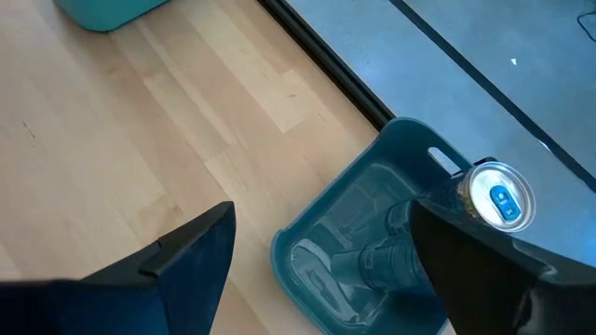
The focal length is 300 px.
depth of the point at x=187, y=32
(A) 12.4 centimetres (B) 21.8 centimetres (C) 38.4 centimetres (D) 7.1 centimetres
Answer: (C) 38.4 centimetres
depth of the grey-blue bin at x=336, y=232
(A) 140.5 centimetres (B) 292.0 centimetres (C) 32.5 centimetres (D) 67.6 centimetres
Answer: (C) 32.5 centimetres
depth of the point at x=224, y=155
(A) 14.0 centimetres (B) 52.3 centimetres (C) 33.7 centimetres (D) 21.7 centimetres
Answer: (C) 33.7 centimetres
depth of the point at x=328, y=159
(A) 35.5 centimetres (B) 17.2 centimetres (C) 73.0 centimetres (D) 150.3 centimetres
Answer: (A) 35.5 centimetres
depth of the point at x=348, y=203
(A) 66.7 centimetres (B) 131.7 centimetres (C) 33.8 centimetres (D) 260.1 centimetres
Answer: (C) 33.8 centimetres
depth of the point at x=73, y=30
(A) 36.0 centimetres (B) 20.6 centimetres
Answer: (A) 36.0 centimetres
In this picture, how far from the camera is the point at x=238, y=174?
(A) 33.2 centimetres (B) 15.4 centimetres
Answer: (A) 33.2 centimetres
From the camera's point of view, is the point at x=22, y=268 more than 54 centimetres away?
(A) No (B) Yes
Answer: (A) No
